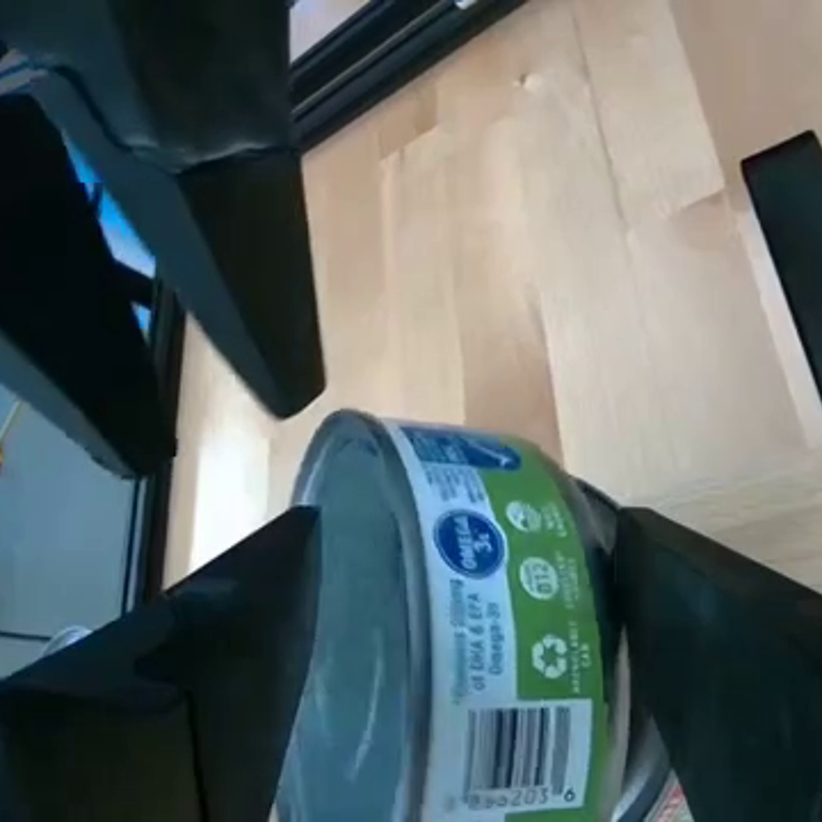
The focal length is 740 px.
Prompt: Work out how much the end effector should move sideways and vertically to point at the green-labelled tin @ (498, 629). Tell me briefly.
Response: Shift it 0.003 m to the right and 0.003 m down.

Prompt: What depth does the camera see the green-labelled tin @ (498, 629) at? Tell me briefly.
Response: That's 0.096 m.

